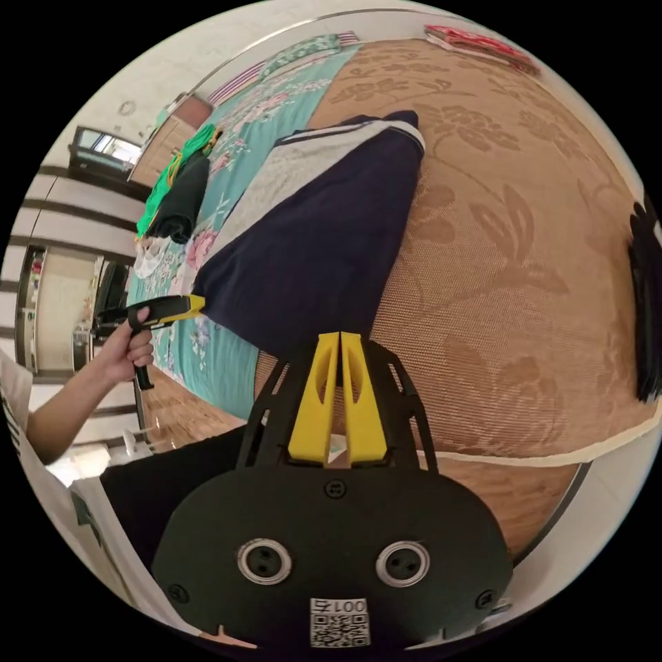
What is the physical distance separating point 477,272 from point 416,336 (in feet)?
0.31

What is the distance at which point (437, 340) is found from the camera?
165 mm

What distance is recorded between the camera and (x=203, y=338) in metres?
0.30

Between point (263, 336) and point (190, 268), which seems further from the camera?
point (190, 268)

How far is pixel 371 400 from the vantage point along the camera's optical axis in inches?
3.01

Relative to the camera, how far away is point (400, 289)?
0.606 ft

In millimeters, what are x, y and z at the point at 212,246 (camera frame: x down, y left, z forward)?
(-181, 234, 319)

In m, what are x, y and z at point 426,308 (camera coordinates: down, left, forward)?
(-0.028, -0.094, 0.173)

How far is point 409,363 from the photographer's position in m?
0.17

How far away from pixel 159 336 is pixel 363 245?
55.8 cm

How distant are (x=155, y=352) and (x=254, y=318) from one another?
457mm

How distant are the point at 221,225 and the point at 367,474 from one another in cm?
44.6

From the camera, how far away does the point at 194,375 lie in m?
0.32

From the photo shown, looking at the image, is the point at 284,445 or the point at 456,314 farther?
the point at 456,314

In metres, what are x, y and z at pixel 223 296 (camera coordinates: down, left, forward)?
(-0.058, 0.152, 0.249)

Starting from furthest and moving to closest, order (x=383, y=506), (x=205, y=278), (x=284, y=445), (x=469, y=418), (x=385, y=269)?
(x=205, y=278), (x=385, y=269), (x=469, y=418), (x=284, y=445), (x=383, y=506)

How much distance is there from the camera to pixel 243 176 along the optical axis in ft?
1.02

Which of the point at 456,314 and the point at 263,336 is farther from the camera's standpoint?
the point at 263,336

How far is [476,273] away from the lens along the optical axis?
6.12 inches

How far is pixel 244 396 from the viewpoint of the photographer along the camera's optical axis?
9.80 inches

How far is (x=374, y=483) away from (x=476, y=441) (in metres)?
0.16

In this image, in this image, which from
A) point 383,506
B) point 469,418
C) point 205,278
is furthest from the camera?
point 205,278

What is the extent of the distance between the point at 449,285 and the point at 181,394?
214.9 cm
